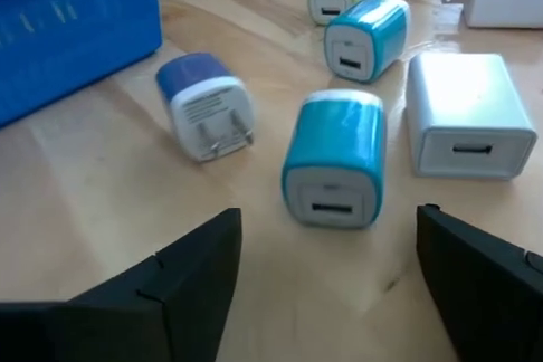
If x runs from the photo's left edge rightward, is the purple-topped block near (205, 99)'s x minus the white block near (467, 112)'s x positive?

No.

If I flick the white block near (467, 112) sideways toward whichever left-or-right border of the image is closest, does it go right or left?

Right.

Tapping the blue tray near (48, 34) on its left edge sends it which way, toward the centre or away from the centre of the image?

Toward the centre.

